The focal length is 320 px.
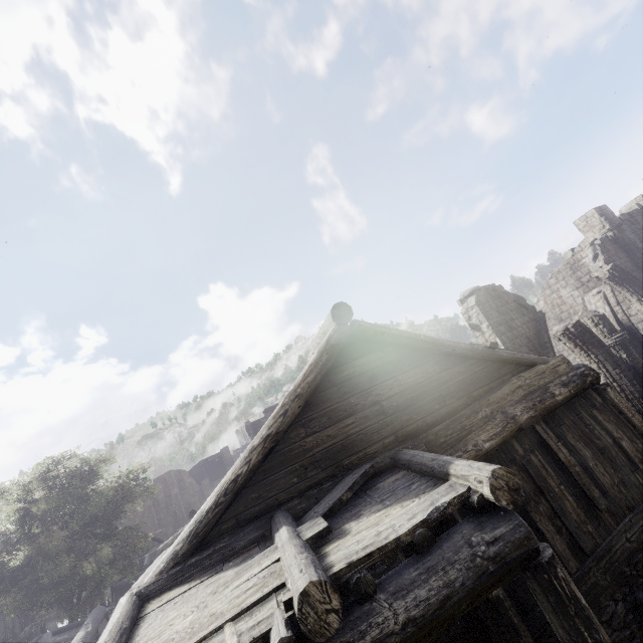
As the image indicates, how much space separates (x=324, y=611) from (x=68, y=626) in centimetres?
1815

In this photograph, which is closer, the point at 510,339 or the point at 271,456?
the point at 271,456

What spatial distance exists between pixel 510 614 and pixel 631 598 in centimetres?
239

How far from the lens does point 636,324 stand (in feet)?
62.4

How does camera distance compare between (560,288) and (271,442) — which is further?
(560,288)

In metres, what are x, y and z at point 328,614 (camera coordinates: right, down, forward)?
(0.06, 2.63, 2.89)

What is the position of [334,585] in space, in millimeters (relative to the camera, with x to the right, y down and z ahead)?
(116, 2443, 2979)

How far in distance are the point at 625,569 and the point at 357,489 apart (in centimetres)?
474

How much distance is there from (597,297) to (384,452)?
52.3 feet

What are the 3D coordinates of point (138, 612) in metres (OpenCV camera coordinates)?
(-2.35, 3.72, 4.11)

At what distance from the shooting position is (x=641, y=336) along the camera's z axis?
46.8ft

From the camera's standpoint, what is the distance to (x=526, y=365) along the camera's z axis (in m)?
6.93

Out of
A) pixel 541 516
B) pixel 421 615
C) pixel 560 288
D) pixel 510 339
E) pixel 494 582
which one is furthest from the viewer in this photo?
pixel 560 288

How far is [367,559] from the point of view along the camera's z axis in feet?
10.7

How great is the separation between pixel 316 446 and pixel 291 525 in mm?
1365

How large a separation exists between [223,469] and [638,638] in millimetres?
72719

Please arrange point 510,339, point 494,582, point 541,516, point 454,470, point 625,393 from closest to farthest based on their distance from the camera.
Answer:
point 494,582 → point 454,470 → point 541,516 → point 510,339 → point 625,393

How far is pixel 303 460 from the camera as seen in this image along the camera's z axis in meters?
5.47

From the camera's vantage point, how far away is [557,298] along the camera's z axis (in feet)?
74.1

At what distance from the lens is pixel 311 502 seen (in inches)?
202

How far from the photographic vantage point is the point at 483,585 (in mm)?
3102

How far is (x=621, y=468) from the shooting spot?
6.10 metres

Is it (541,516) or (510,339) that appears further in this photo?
(510,339)
